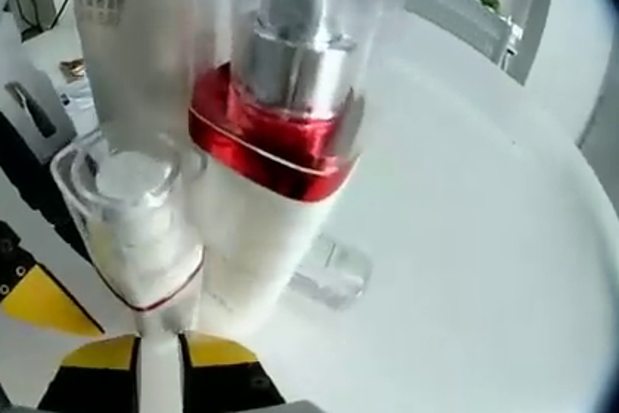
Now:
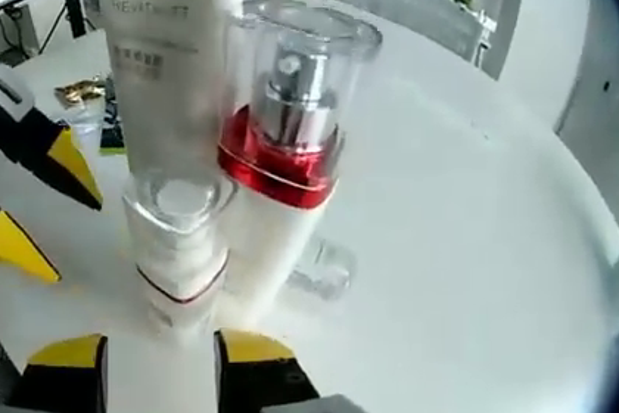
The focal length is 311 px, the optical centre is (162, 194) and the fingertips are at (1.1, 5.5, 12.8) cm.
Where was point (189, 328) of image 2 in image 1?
[159, 342]
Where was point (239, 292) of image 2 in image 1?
[228, 300]
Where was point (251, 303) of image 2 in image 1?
[243, 311]
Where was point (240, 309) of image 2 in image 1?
[230, 318]
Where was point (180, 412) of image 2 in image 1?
out of view
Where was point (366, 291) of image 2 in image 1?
[379, 300]
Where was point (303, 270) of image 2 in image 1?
[308, 274]
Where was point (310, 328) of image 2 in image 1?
[312, 340]
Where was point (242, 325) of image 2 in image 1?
[225, 333]
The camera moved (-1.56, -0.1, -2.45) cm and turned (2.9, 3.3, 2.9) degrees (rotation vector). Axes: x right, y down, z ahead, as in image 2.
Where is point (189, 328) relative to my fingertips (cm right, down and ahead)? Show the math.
Same point in image 1: (159, 342)
Lens distortion: small
With the camera's turn undone = (159, 342) rotated by (-2.9, -3.3, -2.9) degrees = (149, 362)
Shift in x = 149 − 189 = -40 px
Pixels from centre = 149 − 162 = -13 px
Depth = (focal length × move right − pixels from centre × move ahead) ÷ shift = (311 × (-1.56) − (-13) × (-2.45)) ÷ (-40) = (-485.16 − 31.85) ÷ (-40) = -517.01 ÷ (-40) = 12.9 cm
Right of the camera ≈ 1.2 cm
Down from the camera ≈ 5.9 cm
From the fingertips = (right, down, depth) − fingertips = (1.2, 5.9, 12.9) − (1.1, 5.5, 12.8) = (0.1, 0.4, 0.1) cm
Between the fingers? yes
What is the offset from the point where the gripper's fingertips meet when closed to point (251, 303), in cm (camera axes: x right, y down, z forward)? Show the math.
Same point in image 1: (243, 311)
Lens distortion: small
With the camera's turn undone = (243, 311) rotated by (-2.9, -3.3, -2.9) degrees = (232, 324)
Shift in y = 324 − 303 = 21 px
Pixels from centre = 324 − 194 = 130 px
Depth = (focal length × move down − pixels from centre × move ahead) ÷ shift = (311 × (-0.1) − 130 × (-2.45)) ÷ 21 = (-31.1 − (-318.5)) ÷ 21 = 287.4 ÷ 21 = 13.7 cm
Right of the camera ≈ 4.2 cm
Down from the camera ≈ 5.1 cm
From the fingertips = (right, down, depth) − fingertips = (4.2, 5.1, 13.7) − (1.1, 5.5, 12.8) = (3.1, -0.4, 0.9) cm
Between the fingers? maybe
